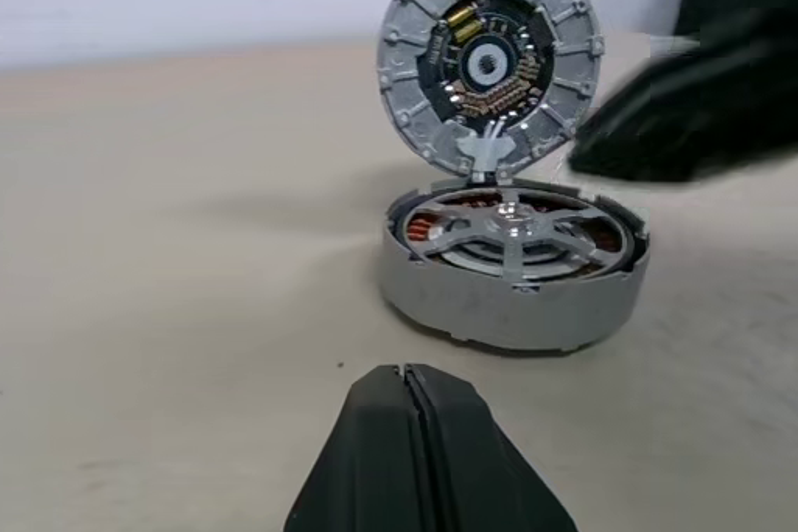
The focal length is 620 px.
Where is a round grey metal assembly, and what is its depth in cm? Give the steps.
Pixel: (526, 265)
Edge pixels: (383, 243), (639, 286)
Span in pixels = √((639 - 383)² + (286 - 243)²) = 260 px
Real span ≈ 8.9 cm
Distance = focal length · real span / span in pixels = 620 · 8.9 / 260 = 21.2 cm
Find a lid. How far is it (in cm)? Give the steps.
Pixel: (492, 47)
Edge pixels: (378, 70), (598, 70)
Span in pixels = 598 - 378 = 220 px
Real span ≈ 8.6 cm
Distance = focal length · real span / span in pixels = 620 · 8.6 / 220 = 24.2 cm
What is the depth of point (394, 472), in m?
0.068
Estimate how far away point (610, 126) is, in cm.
16.5
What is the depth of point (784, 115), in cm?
14.6
